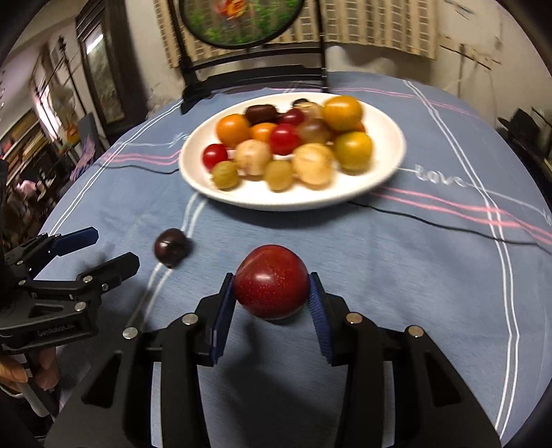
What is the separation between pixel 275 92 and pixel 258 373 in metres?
0.496

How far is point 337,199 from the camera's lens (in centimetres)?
14.4

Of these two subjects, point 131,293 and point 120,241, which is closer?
point 131,293

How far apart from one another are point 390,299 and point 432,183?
0.456 ft

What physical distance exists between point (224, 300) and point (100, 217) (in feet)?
0.853

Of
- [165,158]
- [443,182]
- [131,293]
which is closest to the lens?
[131,293]

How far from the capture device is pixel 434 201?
0.159 m

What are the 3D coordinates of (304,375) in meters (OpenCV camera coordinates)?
(0.018, 0.087, 0.099)

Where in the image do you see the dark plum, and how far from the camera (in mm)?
[170,246], 153 mm

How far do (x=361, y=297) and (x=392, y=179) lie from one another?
0.129 m

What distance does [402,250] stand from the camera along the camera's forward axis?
137 mm

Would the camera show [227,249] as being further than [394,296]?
Yes

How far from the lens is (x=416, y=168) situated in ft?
0.626

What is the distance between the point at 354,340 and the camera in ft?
0.216

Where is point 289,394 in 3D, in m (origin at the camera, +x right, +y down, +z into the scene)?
(0.009, 0.097, 0.092)

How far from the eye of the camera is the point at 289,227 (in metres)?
0.170

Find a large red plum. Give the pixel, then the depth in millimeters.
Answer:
[272, 281], 98 millimeters

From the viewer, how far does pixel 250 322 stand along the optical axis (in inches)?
4.98

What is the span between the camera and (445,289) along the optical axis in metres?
0.110
